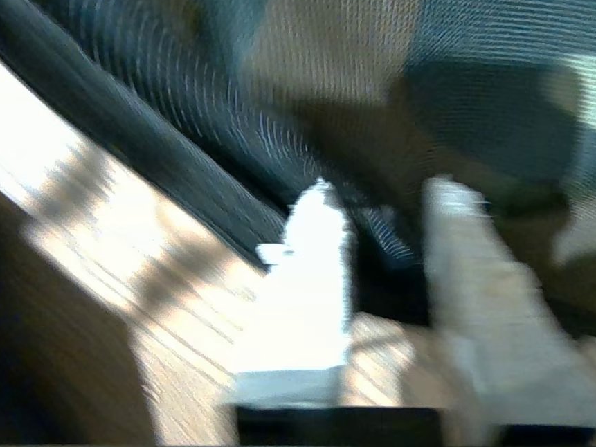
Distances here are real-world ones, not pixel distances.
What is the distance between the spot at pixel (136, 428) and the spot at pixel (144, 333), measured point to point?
It comes to 9.0 cm.
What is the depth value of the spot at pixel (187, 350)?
33.7 cm, roughly.
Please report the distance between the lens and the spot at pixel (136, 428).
I'd estimate 37.2 cm.
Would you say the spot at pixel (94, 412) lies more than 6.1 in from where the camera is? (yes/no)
Yes
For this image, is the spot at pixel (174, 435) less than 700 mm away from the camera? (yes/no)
Yes
